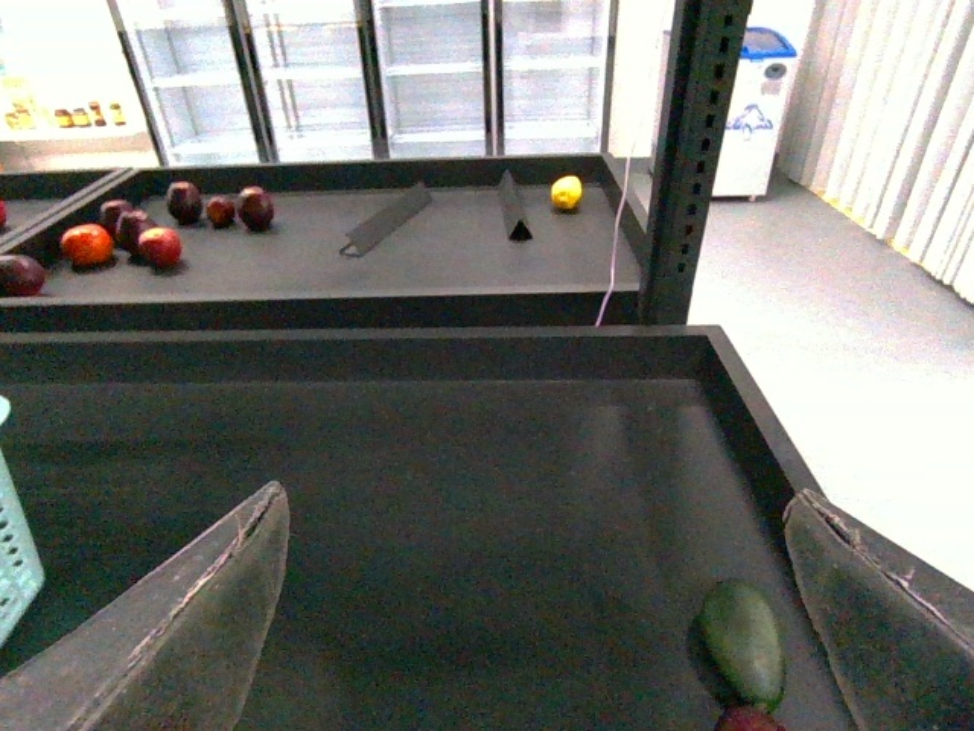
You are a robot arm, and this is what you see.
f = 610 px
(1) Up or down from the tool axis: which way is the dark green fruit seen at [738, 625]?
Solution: down
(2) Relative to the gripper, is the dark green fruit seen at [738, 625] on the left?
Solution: no
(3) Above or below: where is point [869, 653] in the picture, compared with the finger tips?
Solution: below
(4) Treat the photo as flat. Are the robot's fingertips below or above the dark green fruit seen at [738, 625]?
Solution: above
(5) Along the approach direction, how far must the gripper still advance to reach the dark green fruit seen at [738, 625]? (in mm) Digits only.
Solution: 229
